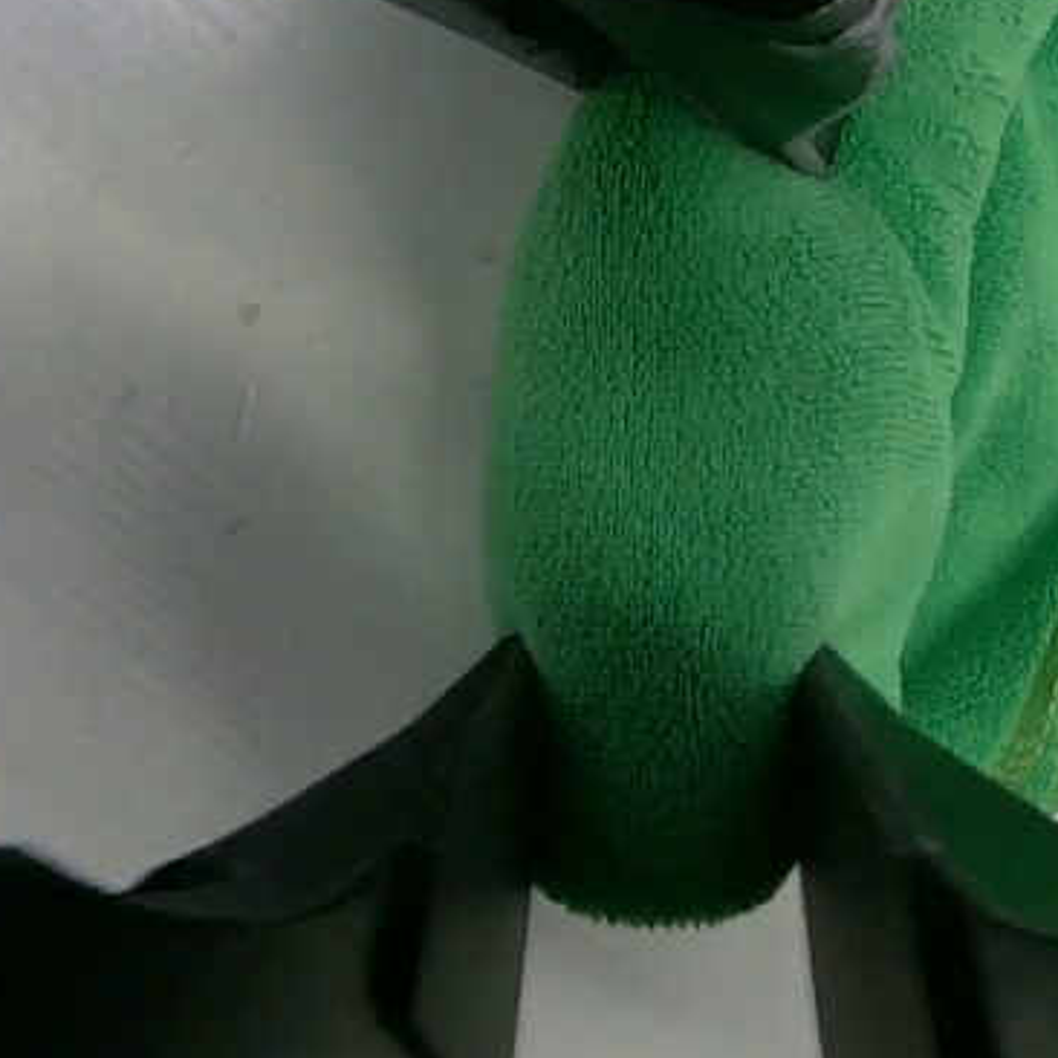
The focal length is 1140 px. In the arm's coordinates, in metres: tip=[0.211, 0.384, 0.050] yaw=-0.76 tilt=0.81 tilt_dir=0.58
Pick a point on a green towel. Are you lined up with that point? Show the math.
Green towel: pixel (848, 409)
Going straight down, the gripper lands at: (665, 666)
Offset right in the picture ≈ 0.015 m
Offset up in the picture ≈ 0.032 m
Picture right, in the arm's axes = (cos(yaw), sin(yaw)) = (cos(-0.76), sin(-0.76)) = (0.725, -0.689)
Picture up, in the arm's axes = (-sin(yaw), cos(yaw)) = (0.689, 0.725)
Move = offset right * picture right + offset up * picture up = 0.015 * (0.725, -0.689) + 0.032 * (0.689, 0.725) = (0.033, 0.013) m
New position = tip + move = (0.211, 0.384) + (0.033, 0.013) = (0.244, 0.397) m
Distance to move = sqrt(0.033^2 + 0.013^2) = 0.035 m
Lined up (within 0.02 m)? 0.035 >= 0.02, so no
